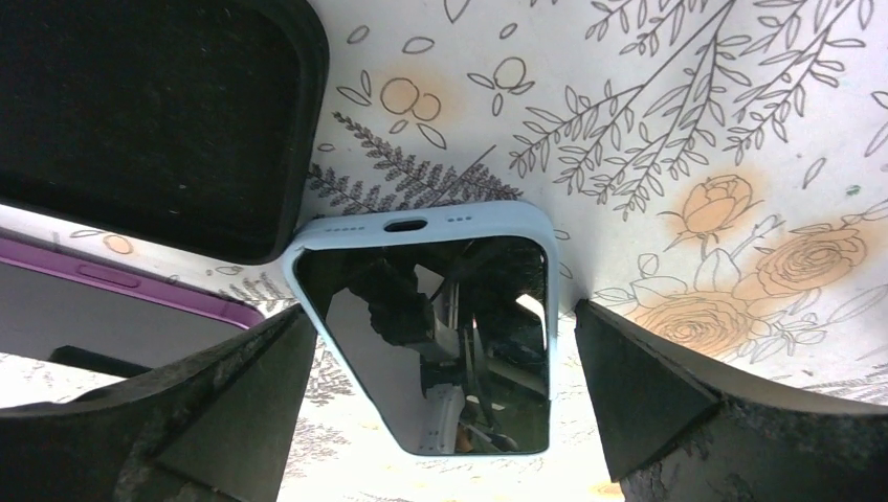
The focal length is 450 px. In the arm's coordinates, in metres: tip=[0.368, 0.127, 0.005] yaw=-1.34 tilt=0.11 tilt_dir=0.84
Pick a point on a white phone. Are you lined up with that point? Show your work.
White phone: at (402, 277)
Going straight down, the gripper lands at: (445, 311)
Gap right in the image ≈ -0.011 m
Gap up in the image ≈ 0.024 m
Image right, in the arm's axes = (cos(yaw), sin(yaw)) = (cos(-1.34), sin(-1.34)) = (0.229, -0.973)
Image up, in the arm's axes = (-sin(yaw), cos(yaw)) = (0.973, 0.229)
Move = gap right × image right + gap up × image up = -0.011 × (0.229, -0.973) + 0.024 × (0.973, 0.229) = (0.021, 0.016) m
Target = tip + move = (0.368, 0.127) + (0.021, 0.016) = (0.389, 0.143) m
Length of the move = √(0.021² + 0.016²) = 0.026 m
Lined up (within 0.02 m)? 0.026 ≥ 0.02, so no
